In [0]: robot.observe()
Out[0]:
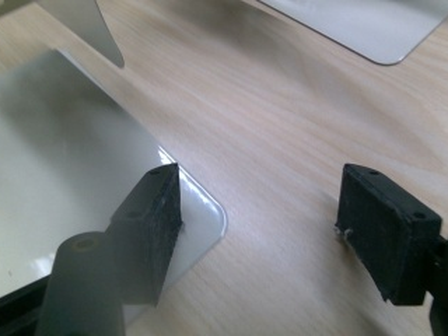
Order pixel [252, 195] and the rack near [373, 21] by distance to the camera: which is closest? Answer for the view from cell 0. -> pixel [252, 195]
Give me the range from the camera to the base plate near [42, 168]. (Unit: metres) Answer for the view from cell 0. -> 0.125 meters
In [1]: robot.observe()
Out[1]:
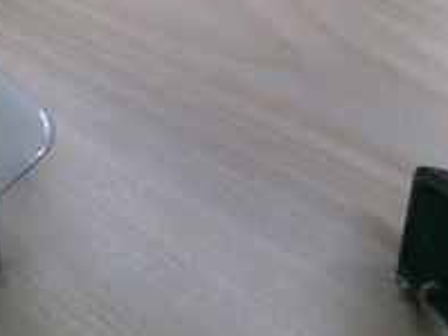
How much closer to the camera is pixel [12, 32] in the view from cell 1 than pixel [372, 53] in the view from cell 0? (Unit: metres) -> 0.026 meters
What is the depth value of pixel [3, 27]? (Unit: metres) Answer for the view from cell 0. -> 0.176 meters
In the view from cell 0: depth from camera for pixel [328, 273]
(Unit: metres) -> 0.099 meters
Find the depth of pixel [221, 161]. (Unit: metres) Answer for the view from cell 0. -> 0.123 meters
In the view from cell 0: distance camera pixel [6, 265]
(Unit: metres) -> 0.106 meters
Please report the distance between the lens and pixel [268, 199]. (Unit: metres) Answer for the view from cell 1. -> 0.111 meters
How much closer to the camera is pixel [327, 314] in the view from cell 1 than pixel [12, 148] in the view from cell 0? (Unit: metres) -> 0.030 meters
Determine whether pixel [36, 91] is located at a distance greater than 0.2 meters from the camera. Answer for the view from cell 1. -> no
